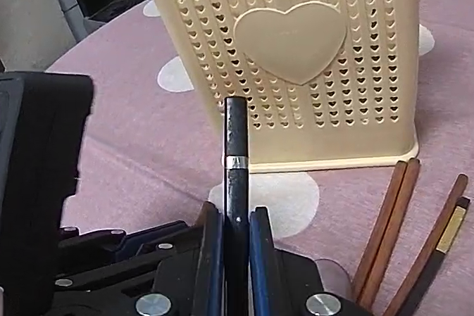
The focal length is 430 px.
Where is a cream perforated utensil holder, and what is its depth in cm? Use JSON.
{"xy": [290, 8], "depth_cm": 20.5}
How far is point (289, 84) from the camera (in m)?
0.239
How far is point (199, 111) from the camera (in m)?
0.361
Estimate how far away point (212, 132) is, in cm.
33.4
